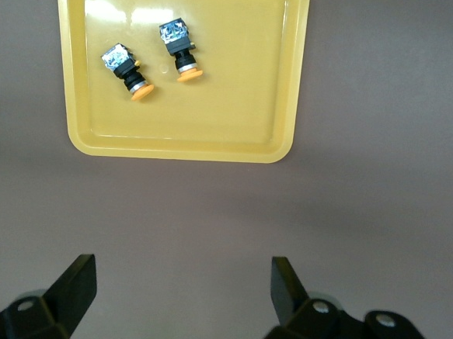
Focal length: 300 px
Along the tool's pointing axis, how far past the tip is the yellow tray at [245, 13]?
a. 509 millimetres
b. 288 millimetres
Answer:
b
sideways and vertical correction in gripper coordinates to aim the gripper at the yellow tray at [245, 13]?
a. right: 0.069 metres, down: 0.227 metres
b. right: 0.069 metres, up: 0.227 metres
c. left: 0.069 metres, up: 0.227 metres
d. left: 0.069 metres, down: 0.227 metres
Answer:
b
